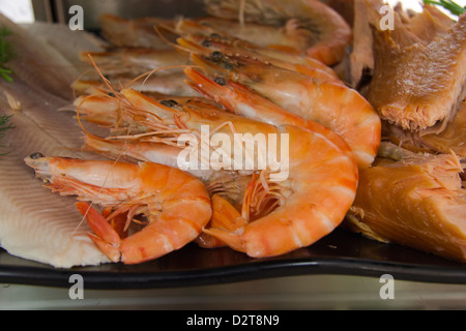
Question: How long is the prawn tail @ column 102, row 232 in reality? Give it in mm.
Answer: 30 mm

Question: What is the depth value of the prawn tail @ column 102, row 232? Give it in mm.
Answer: 270 mm

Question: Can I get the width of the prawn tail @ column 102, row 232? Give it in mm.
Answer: 11 mm

